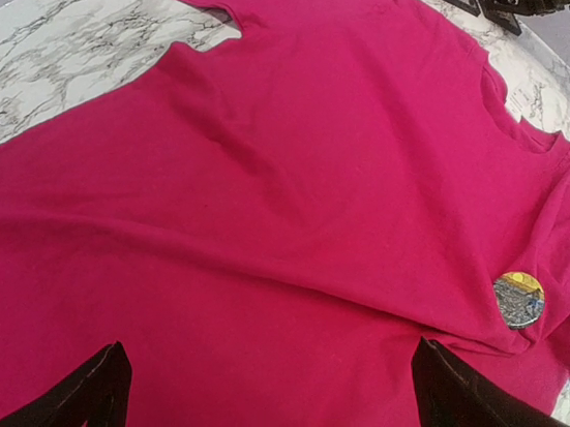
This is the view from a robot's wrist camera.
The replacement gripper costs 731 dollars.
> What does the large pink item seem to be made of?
It seems to be made of soft fabric.
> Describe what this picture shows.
A large, wrinkled bright pink cloth is spread over a white and grey marble-patterned surface, with a small round yellow and silvery item on the right and dark gripper tips at the bottom edge.
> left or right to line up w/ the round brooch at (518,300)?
right
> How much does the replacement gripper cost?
The replacement gripper costs 731 dollars.
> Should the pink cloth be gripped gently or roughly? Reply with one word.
Gently
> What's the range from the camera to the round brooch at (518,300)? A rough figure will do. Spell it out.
eight inches
